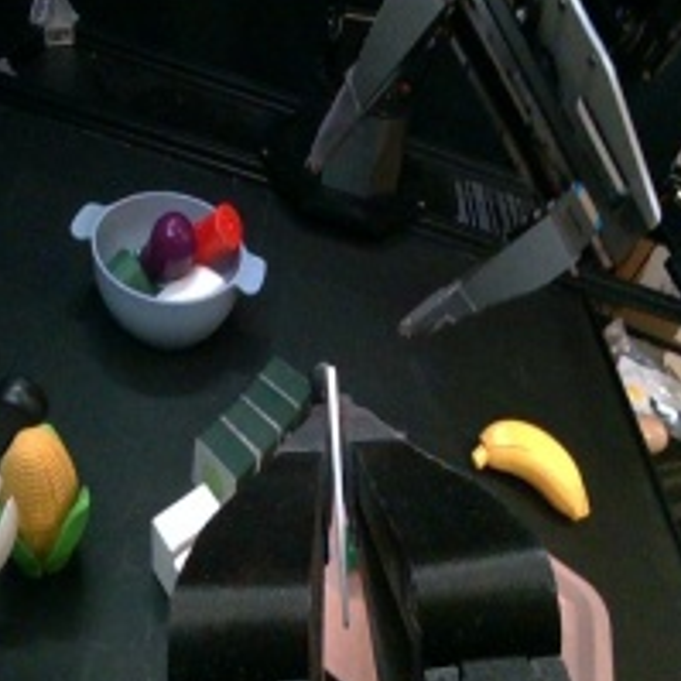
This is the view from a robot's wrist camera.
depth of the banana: 427 mm
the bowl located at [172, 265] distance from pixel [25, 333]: 117 mm
